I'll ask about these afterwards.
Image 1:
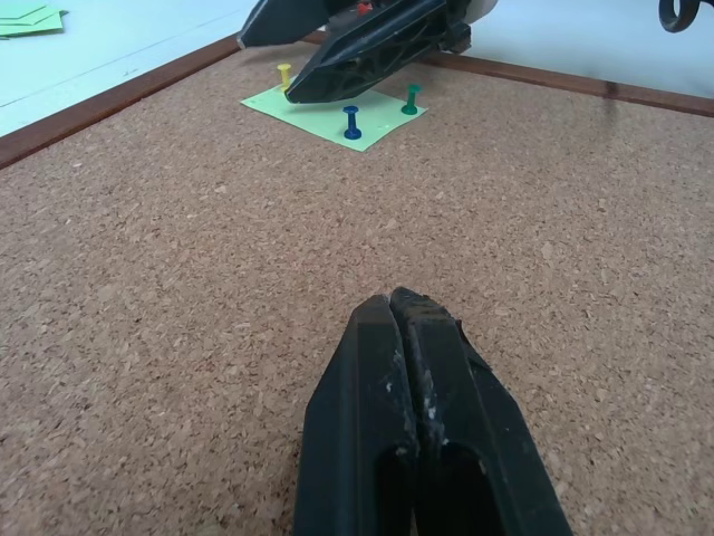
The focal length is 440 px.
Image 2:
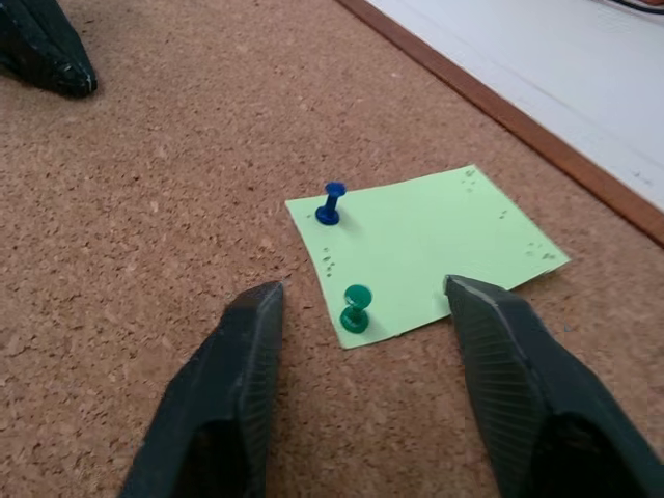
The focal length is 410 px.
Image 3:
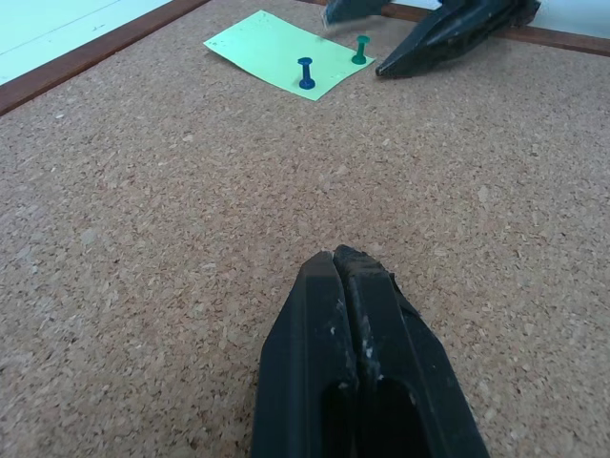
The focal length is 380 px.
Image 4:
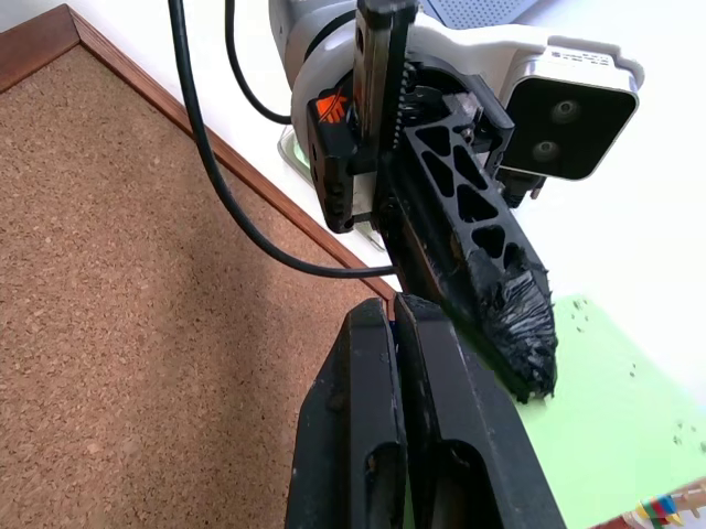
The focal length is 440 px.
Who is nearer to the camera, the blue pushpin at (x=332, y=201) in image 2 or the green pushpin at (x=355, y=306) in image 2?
green pushpin
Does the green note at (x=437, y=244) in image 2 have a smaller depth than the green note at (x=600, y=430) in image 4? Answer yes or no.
No
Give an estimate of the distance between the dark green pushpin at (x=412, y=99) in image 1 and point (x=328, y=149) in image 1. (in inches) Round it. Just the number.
2
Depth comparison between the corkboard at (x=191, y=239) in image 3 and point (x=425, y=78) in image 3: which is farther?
point (x=425, y=78) in image 3
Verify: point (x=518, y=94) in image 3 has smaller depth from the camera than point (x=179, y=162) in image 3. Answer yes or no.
No
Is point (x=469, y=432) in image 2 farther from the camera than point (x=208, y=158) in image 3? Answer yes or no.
No
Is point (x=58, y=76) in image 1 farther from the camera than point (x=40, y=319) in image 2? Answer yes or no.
Yes
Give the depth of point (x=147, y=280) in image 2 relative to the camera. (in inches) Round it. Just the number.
4
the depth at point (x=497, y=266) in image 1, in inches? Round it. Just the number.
5
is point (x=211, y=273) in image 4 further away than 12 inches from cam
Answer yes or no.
No
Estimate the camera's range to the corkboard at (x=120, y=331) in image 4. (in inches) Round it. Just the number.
7
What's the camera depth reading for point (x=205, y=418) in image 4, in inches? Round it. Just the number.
7
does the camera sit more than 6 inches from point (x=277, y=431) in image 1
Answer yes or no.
No
